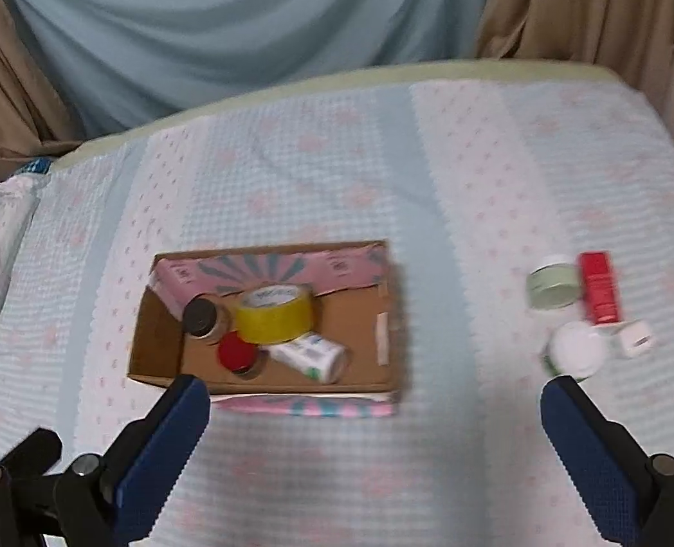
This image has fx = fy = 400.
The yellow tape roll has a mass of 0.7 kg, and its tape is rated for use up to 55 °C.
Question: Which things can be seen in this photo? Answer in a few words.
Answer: Cardboard box, tape roll, small jars, red box, patterned cloth, curtains, gripper fingers.

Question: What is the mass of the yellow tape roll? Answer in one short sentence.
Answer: The yellow tape roll has a mass of 0.7 kg.

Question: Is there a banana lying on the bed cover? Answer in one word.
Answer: No

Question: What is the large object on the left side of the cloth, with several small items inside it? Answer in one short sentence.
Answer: It is an open cardboard box.

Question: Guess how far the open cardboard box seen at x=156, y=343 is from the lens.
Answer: Around 47.0 cm.

